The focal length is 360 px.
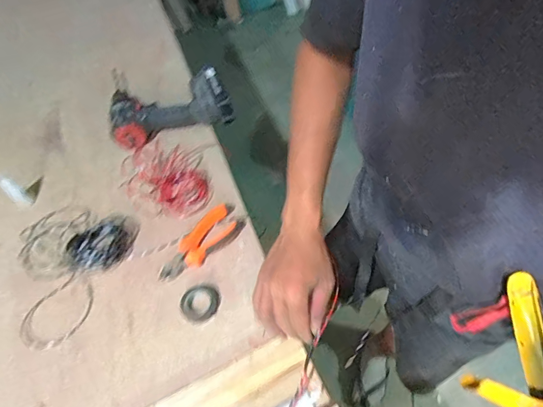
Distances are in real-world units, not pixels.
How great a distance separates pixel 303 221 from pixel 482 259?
194 millimetres

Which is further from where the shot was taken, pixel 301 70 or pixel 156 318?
pixel 156 318

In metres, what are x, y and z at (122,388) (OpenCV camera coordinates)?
(-0.203, 0.255, 0.516)

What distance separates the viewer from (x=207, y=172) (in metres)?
0.70

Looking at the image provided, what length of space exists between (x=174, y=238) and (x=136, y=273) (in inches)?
3.23

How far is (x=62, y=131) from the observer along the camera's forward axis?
96.2cm

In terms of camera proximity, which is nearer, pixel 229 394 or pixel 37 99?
pixel 229 394

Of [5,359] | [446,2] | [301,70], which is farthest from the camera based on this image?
[5,359]

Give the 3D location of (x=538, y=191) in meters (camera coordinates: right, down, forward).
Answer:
(0.192, -0.009, 0.246)

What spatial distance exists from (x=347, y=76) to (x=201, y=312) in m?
0.39

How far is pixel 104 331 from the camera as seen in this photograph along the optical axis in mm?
557

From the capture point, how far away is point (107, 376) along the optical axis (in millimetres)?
528

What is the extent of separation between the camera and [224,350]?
0.53 m

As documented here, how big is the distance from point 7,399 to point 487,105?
670 millimetres

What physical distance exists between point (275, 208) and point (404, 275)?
70.5 centimetres

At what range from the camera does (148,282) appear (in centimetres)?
59.2

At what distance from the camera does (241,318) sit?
21.68 inches

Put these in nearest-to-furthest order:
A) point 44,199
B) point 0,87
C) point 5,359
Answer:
point 5,359 < point 44,199 < point 0,87

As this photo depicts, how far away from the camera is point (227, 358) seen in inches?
20.39

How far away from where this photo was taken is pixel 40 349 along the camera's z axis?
55.6 cm

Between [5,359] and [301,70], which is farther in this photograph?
[5,359]

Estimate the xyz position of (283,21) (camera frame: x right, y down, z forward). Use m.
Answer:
(0.091, -1.289, 2.523)

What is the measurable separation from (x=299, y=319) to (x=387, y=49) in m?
0.31
